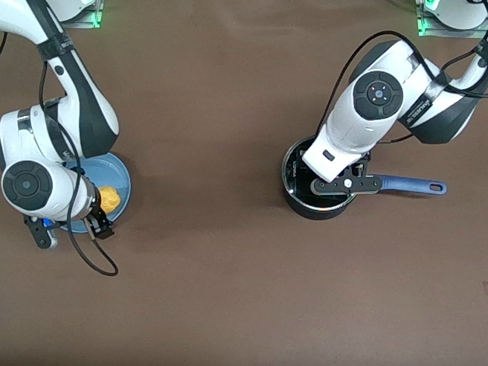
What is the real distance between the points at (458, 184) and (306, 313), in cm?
46.1
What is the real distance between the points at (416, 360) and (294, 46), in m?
0.787
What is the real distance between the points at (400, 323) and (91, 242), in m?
0.689
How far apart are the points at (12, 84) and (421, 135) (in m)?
0.992
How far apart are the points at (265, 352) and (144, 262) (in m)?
0.323
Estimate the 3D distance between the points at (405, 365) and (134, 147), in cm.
76.8
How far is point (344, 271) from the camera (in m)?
1.054
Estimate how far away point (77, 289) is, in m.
1.040
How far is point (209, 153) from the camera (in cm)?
114.3
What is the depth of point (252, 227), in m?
1.084
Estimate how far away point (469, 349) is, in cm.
100.2
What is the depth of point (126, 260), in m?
1.062
